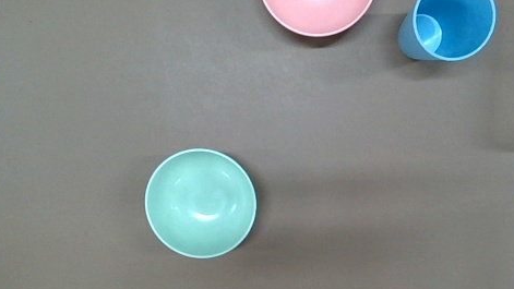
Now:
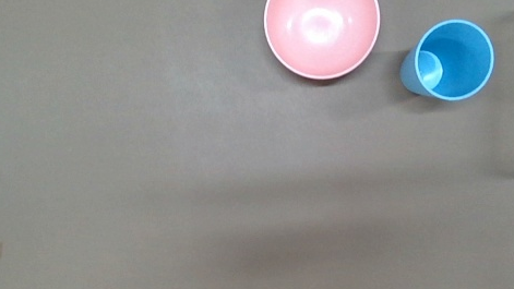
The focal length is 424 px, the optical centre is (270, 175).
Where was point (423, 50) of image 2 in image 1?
[423, 13]
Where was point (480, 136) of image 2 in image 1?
[478, 106]
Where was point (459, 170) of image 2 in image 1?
[455, 140]
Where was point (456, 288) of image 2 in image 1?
[446, 262]
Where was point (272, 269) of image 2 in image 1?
[258, 237]
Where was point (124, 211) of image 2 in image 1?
[107, 170]
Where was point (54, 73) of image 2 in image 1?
[37, 23]
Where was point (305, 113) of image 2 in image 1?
[297, 75]
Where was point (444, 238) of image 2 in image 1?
[436, 210]
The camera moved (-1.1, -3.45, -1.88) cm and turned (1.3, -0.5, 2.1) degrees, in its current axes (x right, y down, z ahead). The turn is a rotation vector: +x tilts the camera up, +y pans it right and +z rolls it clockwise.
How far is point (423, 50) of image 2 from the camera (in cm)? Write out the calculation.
Match in image 1: (423, 13)
Lens distortion: small
With the camera's turn undone = (423, 13) rotated by (-1.3, 0.5, -2.1) degrees = (420, 18)
Parallax in y = 18 - 50 = -32 px
Pixels from centre = 18 - 175 = -157 px
Depth = (focal length * move down - pixels from centre * move ahead) / parallax = (424 * (-3.45) - (-157) * (-1.88)) / (-32) = (-1462.8 - 295.16) / (-32) = -1757.96 / (-32) = 54.9 cm
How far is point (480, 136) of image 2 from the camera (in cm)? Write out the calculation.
Match in image 1: (478, 106)
Lens distortion: small
With the camera's turn undone = (478, 106) rotated by (-1.3, 0.5, -2.1) degrees = (479, 108)
Parallax in y = 108 - 136 = -28 px
Pixels from centre = 108 - 175 = -67 px
Depth = (focal length * move down - pixels from centre * move ahead) / parallax = (424 * (-3.45) - (-67) * (-1.88)) / (-28) = (-1462.8 - 125.96) / (-28) = -1588.76 / (-28) = 56.7 cm
